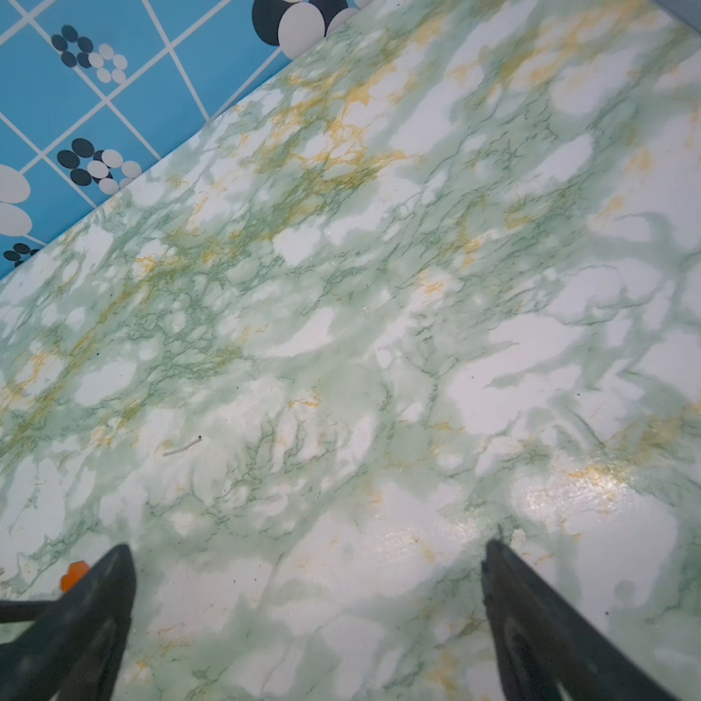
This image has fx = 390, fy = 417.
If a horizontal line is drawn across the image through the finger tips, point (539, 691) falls below it.
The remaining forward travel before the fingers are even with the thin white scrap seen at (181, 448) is 19.6 centimetres.
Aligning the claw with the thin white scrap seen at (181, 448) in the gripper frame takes 10.5 centimetres to the left and 13.4 centimetres down.
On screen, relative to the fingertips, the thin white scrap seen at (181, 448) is higher.
